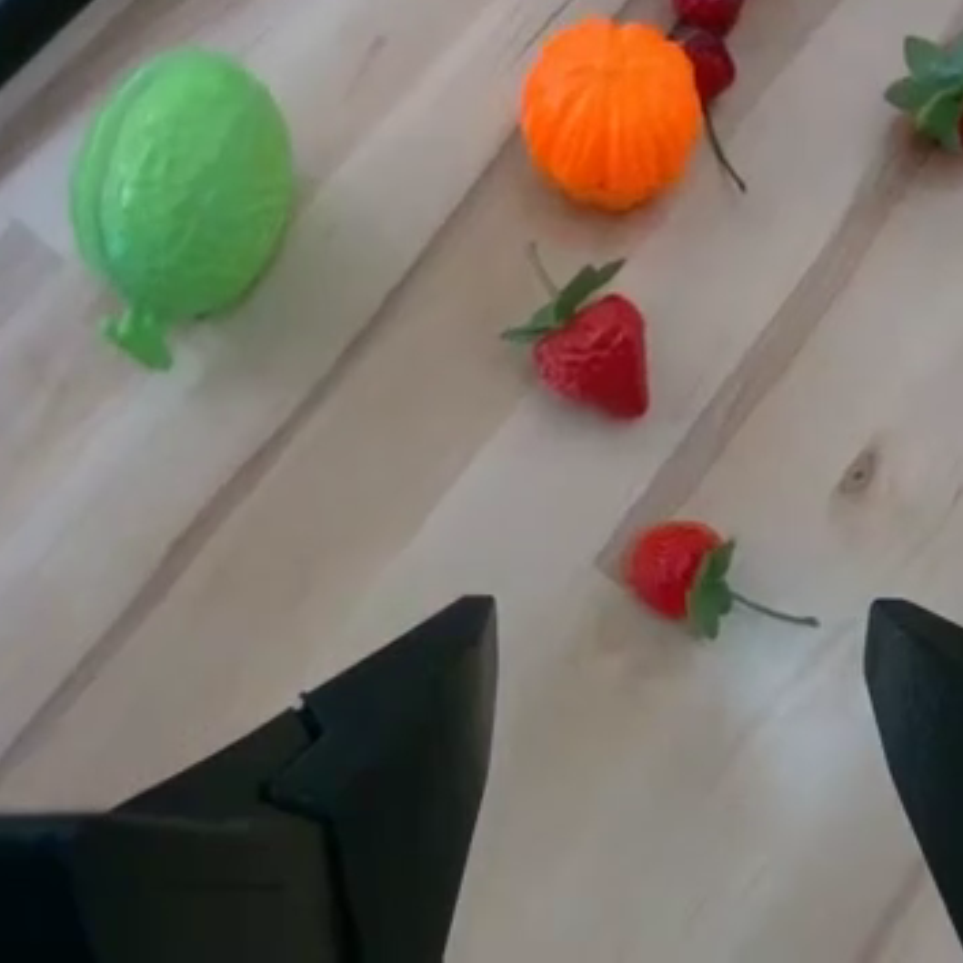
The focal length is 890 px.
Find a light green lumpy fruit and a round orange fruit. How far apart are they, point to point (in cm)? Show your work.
Light green lumpy fruit: pixel (184, 184), depth ≈ 21.9 cm
Round orange fruit: pixel (609, 110), depth ≈ 23.7 cm
Gap in the image plane ≈ 10.9 cm
Depth gap = 23.7 - 21.9 = 1.8 cm
Straight-line distance = √(gap in the image plane² + depth gap²) = √(10.9² + 1.8²) = 11.0 cm
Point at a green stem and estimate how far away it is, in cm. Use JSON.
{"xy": [713, 598], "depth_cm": 23.7}
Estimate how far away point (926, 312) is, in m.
0.269
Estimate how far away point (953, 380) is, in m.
0.265
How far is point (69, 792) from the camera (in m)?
0.229
